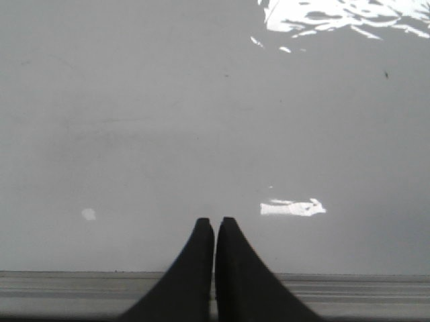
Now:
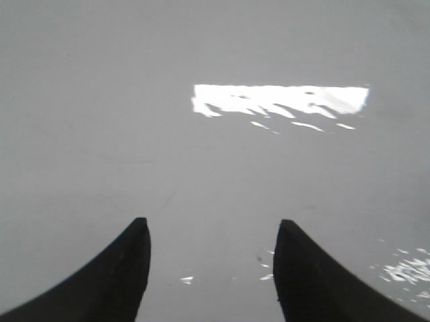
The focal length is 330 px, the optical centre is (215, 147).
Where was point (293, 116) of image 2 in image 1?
out of view
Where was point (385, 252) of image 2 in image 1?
out of view
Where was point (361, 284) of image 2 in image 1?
on the gripper
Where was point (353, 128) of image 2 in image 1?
out of view
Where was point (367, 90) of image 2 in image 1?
out of view
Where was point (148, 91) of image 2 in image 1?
out of view
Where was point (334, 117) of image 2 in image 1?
out of view
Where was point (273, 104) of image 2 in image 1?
out of view
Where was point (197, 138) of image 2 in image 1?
out of view
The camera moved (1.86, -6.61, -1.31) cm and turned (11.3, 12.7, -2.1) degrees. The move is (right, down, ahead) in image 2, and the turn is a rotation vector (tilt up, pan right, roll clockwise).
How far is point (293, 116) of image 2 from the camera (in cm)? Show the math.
Same point in image 1: out of view, so can't triangulate
Depth by eye ~ 21.6 cm
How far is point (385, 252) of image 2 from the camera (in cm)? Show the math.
Same point in image 1: out of view, so can't triangulate
Depth by eye ~ 20.5 cm
